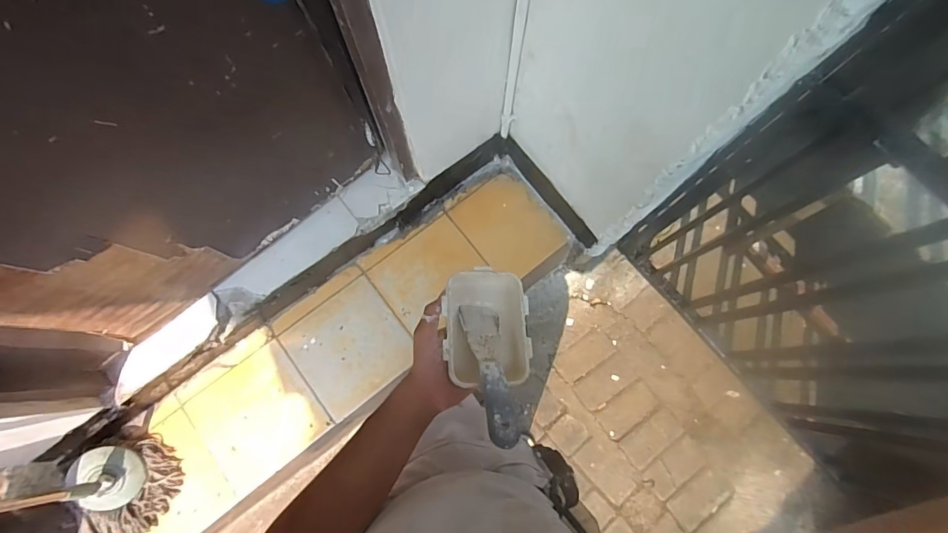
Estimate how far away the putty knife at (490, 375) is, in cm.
51.7
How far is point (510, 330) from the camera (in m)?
0.525
